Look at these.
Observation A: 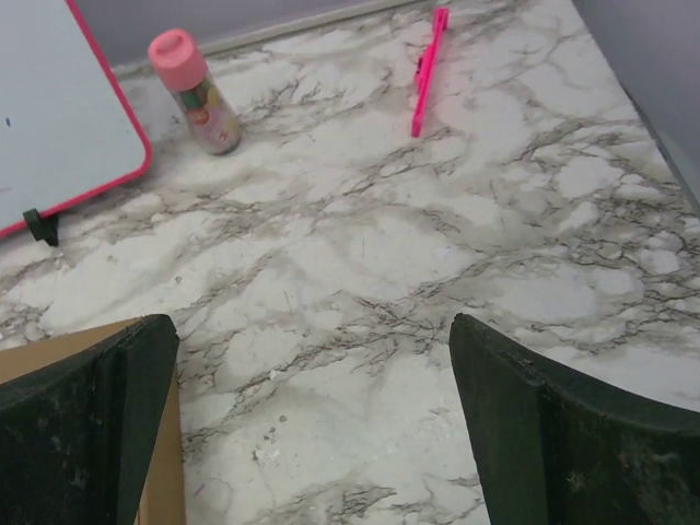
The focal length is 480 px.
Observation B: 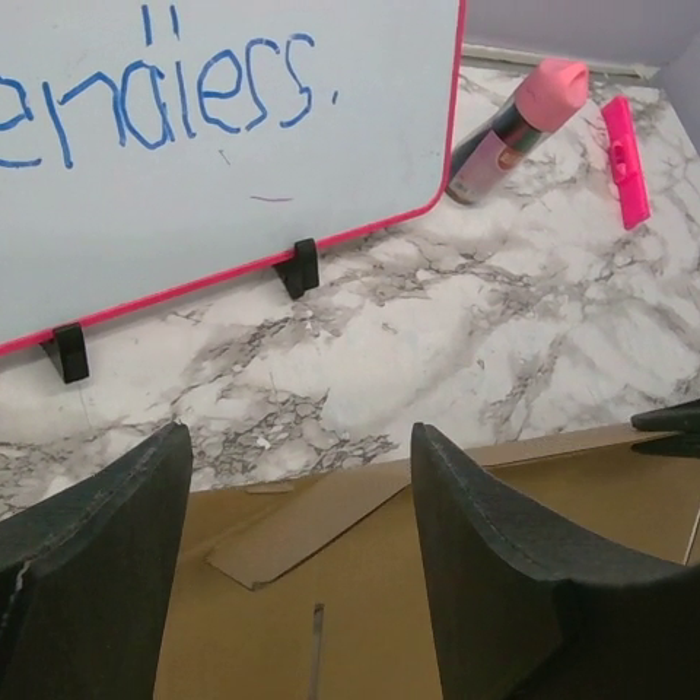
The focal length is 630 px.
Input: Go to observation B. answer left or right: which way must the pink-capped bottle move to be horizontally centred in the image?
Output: left
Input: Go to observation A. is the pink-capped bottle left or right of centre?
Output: left
